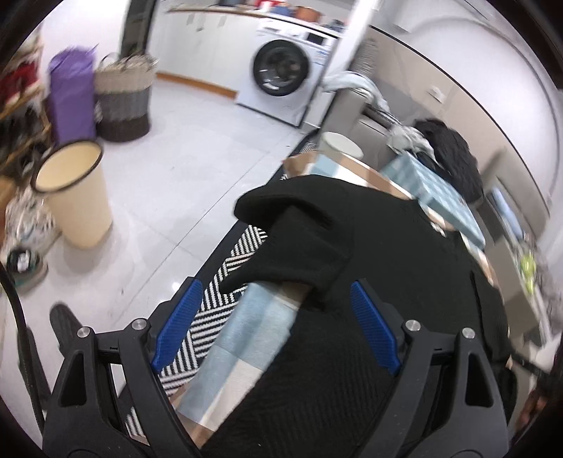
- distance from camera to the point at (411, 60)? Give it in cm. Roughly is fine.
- Approximately 166 centimeters.
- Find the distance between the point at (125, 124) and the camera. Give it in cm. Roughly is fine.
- It's 106 centimeters away.
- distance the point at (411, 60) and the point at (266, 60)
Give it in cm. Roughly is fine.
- Looks like 174 centimeters.
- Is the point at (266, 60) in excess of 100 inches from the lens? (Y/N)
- N
